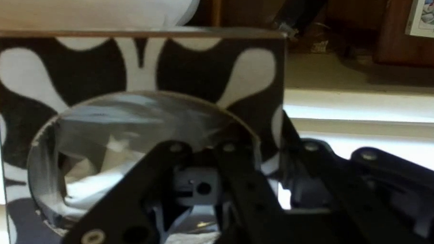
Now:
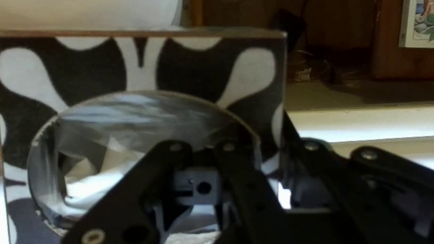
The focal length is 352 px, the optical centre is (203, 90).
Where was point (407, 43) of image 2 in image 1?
[412, 31]
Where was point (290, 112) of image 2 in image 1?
[288, 89]
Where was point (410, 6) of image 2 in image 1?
out of view
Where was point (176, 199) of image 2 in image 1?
on the gripper
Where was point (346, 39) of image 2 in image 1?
[366, 15]
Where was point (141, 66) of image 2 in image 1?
moved
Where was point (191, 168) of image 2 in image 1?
on the gripper
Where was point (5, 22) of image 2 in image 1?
out of view
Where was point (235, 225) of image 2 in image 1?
on the gripper
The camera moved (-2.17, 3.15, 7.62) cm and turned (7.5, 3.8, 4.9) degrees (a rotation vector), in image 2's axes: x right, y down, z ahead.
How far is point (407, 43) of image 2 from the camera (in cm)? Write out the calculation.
In image 1: (412, 31)
Lens distortion: small
With the camera's turn undone = (412, 31) rotated by (-7.5, -3.8, -4.9) degrees = (375, 63)
Shift in x = 375 − 407 = -32 px
Pixels from centre = 375 − 203 = 172 px
Depth = (focal length × move right − pixels from centre × move ahead) / shift = (352 × (-2.17) − 172 × 7.62) / (-32) = (-763.84 − 1310.64) / (-32) = -2074.48 / (-32) = 64.8 cm
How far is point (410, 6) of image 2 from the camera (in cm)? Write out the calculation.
In image 1: out of view, so can't triangulate
Depth by eye ≈ 64.5 cm
